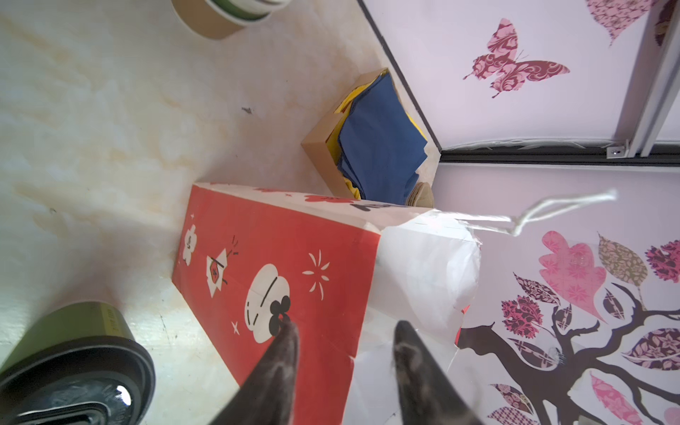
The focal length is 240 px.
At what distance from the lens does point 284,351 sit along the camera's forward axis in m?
0.076

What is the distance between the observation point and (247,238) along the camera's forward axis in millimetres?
168

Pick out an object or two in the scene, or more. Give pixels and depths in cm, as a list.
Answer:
- green cup (73, 327): 17.5 cm
- paper bag (280, 265): 13.9 cm

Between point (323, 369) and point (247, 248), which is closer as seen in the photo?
point (323, 369)

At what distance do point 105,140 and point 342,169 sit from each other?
0.868ft

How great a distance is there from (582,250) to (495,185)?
0.796ft

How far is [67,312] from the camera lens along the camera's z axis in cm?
19.8

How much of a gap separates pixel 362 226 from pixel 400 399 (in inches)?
2.37

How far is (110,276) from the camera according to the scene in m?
0.239

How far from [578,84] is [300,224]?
662mm

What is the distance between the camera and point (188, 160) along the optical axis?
276 millimetres

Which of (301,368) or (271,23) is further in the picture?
(271,23)

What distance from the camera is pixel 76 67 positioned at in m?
0.208

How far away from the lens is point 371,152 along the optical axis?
1.448ft

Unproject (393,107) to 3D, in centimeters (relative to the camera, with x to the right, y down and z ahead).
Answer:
(9.7, -17.4, 46.5)

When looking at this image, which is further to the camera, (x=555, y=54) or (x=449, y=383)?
(x=555, y=54)

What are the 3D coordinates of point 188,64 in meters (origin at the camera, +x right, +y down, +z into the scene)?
(-0.174, -0.144, 0.265)

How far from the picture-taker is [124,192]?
0.784 ft
